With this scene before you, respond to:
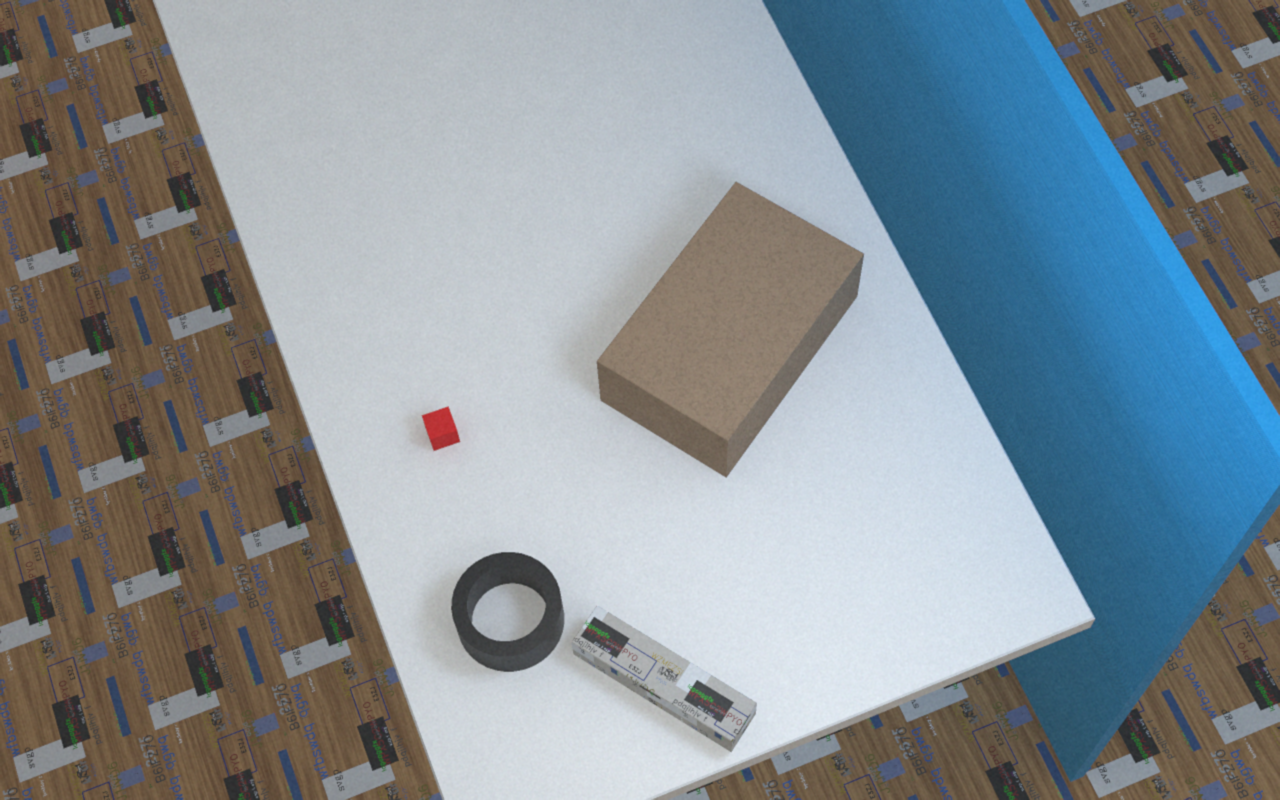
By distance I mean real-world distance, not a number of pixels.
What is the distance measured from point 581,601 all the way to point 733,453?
211mm

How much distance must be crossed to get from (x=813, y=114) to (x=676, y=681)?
2.249ft

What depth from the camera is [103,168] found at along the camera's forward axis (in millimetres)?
3048

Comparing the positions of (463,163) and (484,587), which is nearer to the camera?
(484,587)

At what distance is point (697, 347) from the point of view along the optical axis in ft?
6.25

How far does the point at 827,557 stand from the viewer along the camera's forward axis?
1902 mm

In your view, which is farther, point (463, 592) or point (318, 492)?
point (318, 492)

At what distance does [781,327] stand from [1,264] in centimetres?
156.3

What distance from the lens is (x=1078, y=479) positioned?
7.003ft

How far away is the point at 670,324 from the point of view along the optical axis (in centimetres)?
191.6

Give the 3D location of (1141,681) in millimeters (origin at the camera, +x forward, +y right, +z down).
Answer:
(2176, 571, 321)

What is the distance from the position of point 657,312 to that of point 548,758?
45.4cm

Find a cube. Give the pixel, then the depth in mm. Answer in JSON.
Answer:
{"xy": [441, 428], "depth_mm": 1942}

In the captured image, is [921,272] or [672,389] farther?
[921,272]

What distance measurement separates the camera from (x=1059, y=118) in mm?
1830

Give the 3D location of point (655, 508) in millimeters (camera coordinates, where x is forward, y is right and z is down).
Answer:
(1930, 16, 110)

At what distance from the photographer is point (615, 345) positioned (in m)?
1.91

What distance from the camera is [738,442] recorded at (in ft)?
6.24
